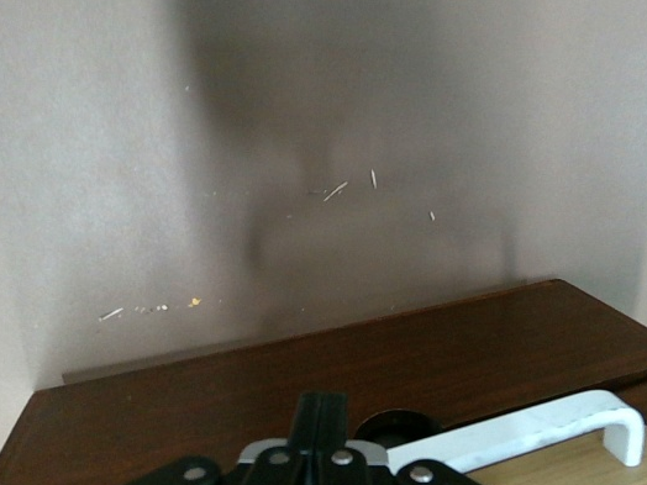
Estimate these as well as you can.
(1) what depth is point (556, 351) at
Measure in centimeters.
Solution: 24.8 cm
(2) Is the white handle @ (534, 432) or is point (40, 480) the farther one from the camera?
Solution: point (40, 480)
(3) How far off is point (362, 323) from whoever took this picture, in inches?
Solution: 11.9 in
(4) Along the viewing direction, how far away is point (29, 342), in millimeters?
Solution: 265 mm
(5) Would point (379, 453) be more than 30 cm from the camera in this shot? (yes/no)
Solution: no
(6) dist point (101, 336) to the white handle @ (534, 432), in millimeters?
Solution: 226 mm
